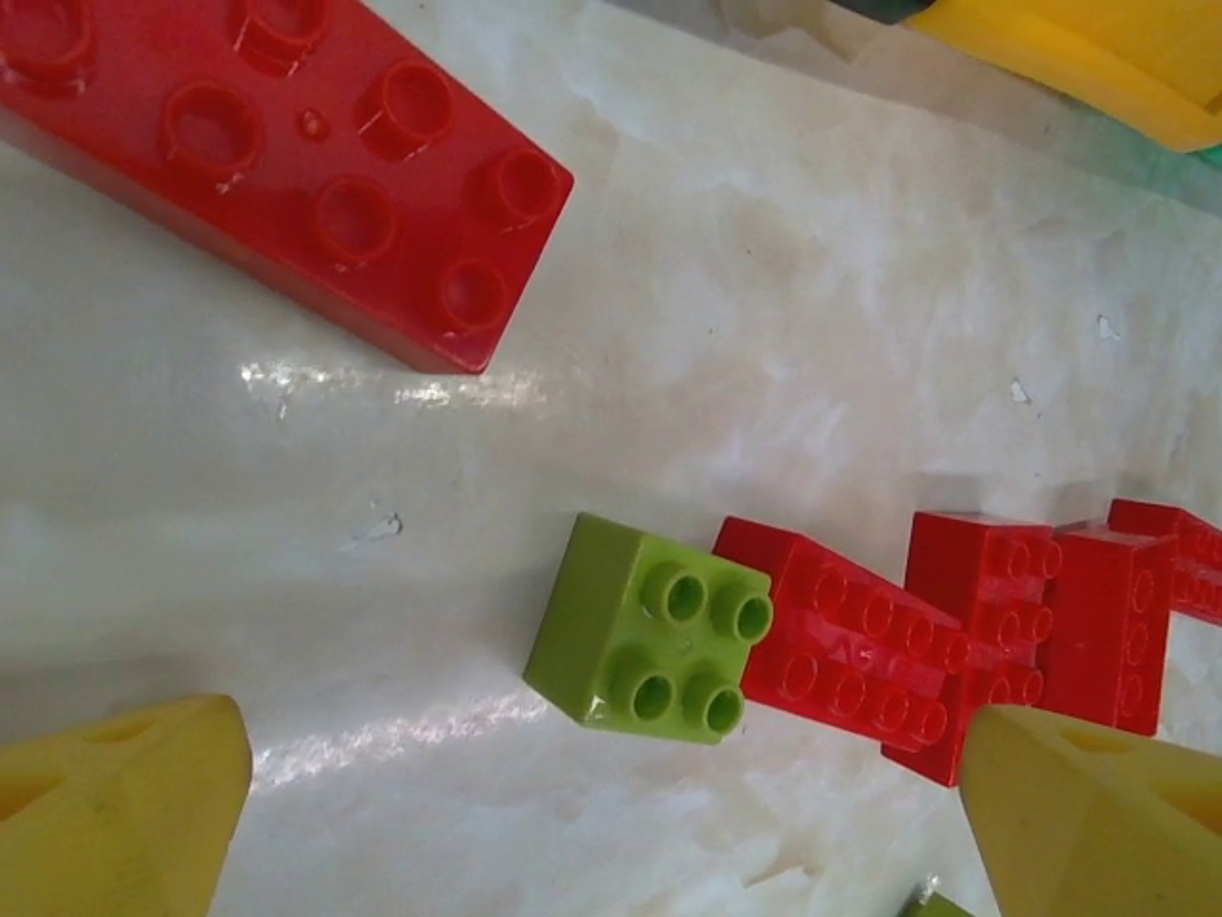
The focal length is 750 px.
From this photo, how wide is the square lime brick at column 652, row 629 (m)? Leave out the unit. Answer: 0.035
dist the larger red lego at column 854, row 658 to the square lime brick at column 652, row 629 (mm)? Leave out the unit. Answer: 51
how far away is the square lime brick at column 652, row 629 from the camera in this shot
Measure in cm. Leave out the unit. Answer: 12.1
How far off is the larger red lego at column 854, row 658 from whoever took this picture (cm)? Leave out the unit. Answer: 14.8
